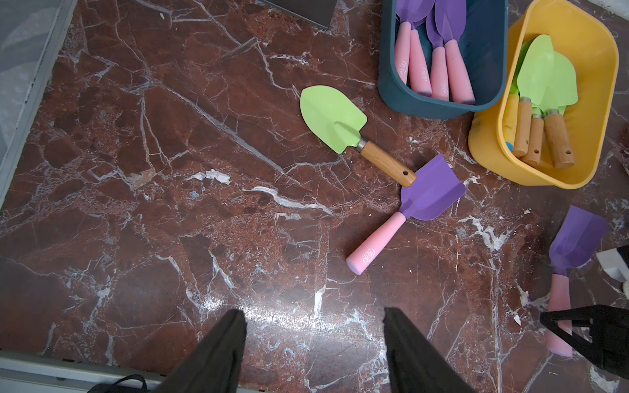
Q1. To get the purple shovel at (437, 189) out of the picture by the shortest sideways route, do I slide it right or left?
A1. right

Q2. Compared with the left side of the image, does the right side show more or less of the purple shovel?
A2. more

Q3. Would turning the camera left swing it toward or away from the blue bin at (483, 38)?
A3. away from

